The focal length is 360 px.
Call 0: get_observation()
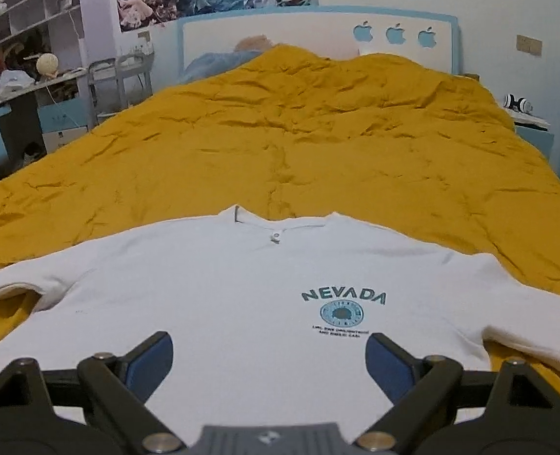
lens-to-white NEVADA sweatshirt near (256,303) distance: 398 millimeters
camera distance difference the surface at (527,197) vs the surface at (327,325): 281 millimeters
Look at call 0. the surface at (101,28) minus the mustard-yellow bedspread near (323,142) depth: 996 millimeters
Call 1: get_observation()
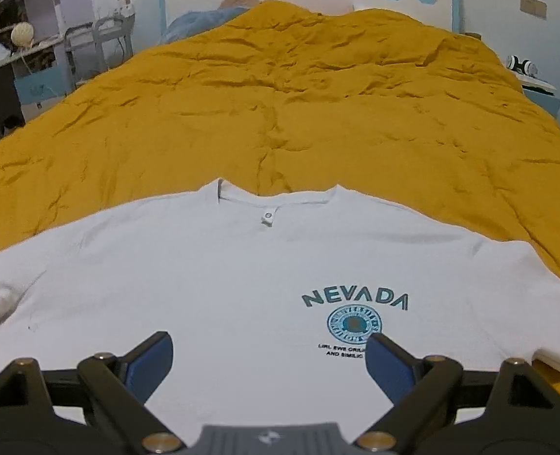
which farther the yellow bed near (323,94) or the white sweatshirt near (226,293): the yellow bed
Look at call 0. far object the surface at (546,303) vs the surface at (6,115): the surface at (6,115)
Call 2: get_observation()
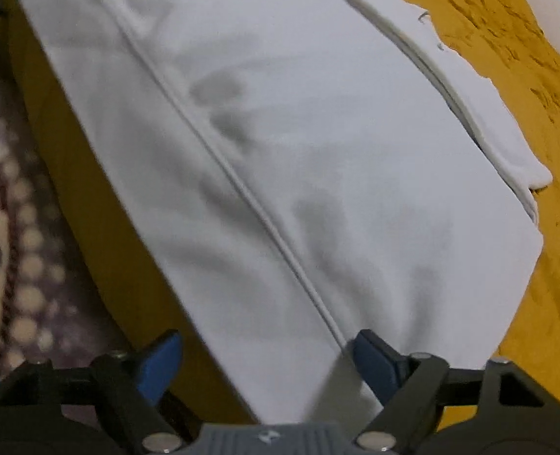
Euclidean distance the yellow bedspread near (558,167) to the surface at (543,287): 484 millimeters
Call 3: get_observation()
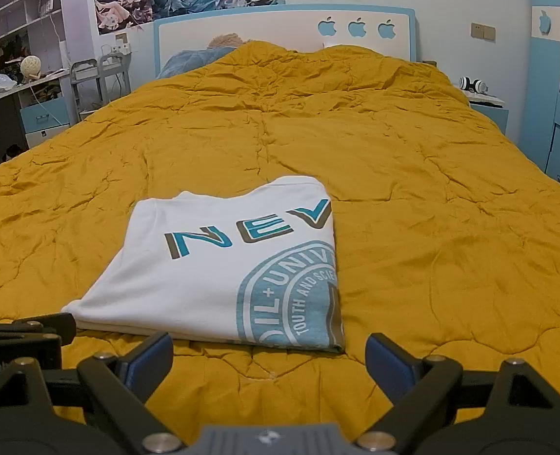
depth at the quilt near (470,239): 412 millimeters
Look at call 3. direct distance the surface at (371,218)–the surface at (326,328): 243 millimeters
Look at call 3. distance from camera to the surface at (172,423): 236 millimeters
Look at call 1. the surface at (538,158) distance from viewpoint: 567 millimeters
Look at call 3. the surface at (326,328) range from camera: 303 millimeters
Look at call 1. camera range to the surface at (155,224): 443 millimeters
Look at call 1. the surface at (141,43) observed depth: 1958 millimeters
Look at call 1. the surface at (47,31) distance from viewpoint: 1753 millimeters
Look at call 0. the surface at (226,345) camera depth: 335 millimeters
